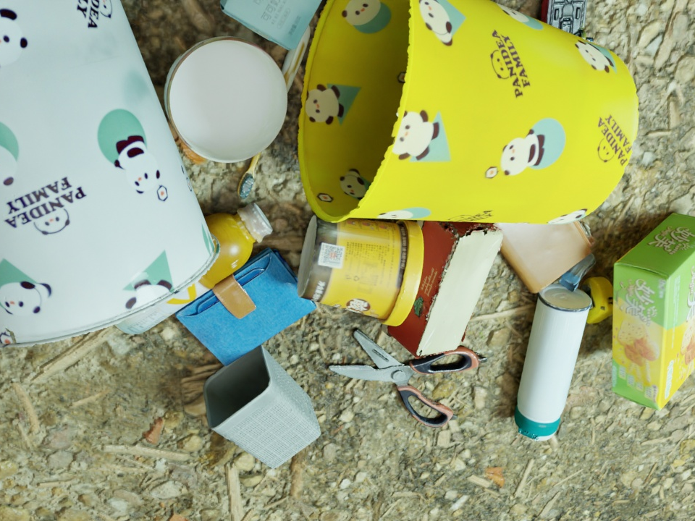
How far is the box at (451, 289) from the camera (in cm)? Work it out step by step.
Edge pixels: (465, 223), (421, 357)
Actual size across the line of sight ~ 16.4 cm
Size in the image = sqrt((465 - 421)**2 + (357 - 223)**2) = 141 px
Focal length ~ 660 px
Distance from the camera = focal length * actual size / size in the image = 660 * 16.4 / 141 = 76.8 cm
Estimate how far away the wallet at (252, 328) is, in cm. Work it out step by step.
Edge pixels: (198, 340), (294, 274)
Actual size across the line of sight ~ 13.3 cm
Size in the image = sqrt((294 - 198)**2 + (340 - 274)**2) = 116 px
Distance from the camera = focal length * actual size / size in the image = 660 * 13.3 / 116 = 75.7 cm
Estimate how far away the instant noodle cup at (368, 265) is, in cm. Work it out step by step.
Edge pixels: (298, 271), (421, 271)
Actual size across the line of sight ~ 13.5 cm
Size in the image = 421 - 298 = 123 px
Distance from the camera = focal length * actual size / size in the image = 660 * 13.5 / 123 = 72.4 cm
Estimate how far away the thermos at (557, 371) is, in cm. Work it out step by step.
Edge pixels: (567, 288), (528, 437)
Actual size across the line of sight ~ 20.9 cm
Size in the image = sqrt((567 - 528)**2 + (437 - 288)**2) = 154 px
Distance from the camera = focal length * actual size / size in the image = 660 * 20.9 / 154 = 89.6 cm
